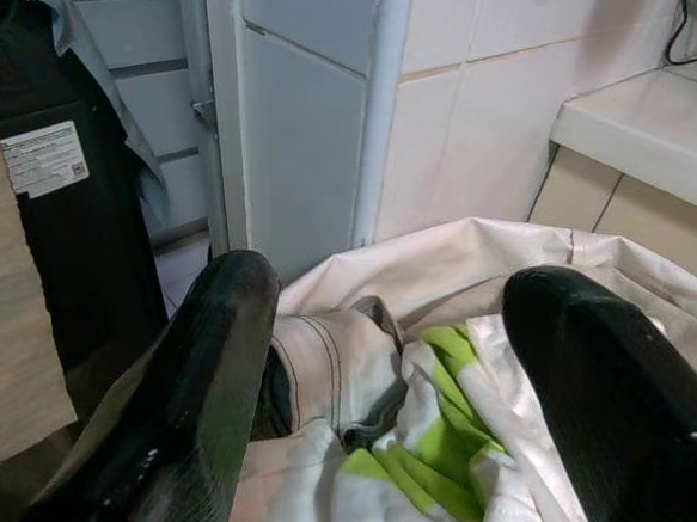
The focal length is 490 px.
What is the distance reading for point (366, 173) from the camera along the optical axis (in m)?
0.270

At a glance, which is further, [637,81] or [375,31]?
[637,81]

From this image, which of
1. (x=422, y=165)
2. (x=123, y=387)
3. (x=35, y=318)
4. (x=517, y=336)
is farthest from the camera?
(x=35, y=318)

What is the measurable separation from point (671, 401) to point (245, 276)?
66 millimetres

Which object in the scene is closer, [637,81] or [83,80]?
[83,80]

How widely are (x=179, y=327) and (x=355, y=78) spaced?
196mm

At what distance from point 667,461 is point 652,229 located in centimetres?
36.4

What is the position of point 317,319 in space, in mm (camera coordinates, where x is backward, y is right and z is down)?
(-266, -17, 32)

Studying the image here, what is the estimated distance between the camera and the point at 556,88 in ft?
1.171

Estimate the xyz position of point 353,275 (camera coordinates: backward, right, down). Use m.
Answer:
(-0.297, 0.003, 0.009)

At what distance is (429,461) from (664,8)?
424 millimetres

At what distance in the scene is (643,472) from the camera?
6.2cm

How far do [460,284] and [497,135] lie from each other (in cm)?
10.9

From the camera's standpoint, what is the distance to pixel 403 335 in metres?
0.303

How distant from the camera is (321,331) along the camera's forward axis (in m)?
0.257

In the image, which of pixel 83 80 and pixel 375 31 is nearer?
pixel 375 31

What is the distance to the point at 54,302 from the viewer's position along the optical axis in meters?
0.397

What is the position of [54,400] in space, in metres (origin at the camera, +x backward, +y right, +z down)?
(-0.422, -0.252, 0.120)

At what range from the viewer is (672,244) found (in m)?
0.355

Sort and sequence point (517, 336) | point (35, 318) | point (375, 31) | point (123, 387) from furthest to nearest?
point (35, 318) → point (375, 31) → point (517, 336) → point (123, 387)

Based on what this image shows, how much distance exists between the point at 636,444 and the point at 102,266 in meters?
0.444

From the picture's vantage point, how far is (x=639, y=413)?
62 millimetres

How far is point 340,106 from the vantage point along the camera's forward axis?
25.3 centimetres
